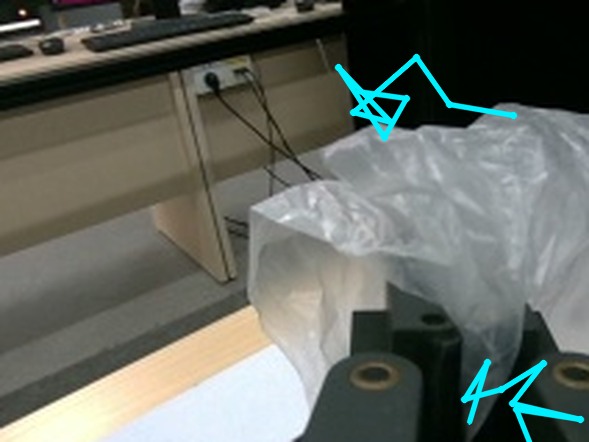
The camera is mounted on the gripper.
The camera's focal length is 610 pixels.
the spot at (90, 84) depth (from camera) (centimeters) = 118
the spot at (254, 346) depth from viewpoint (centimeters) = 57
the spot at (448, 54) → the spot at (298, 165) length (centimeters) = 66
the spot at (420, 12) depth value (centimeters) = 142
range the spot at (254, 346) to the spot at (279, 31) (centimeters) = 97
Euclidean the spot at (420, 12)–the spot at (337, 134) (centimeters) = 63
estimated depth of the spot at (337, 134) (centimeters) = 199
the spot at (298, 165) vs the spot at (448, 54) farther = spot at (298, 165)
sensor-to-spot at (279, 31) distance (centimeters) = 138
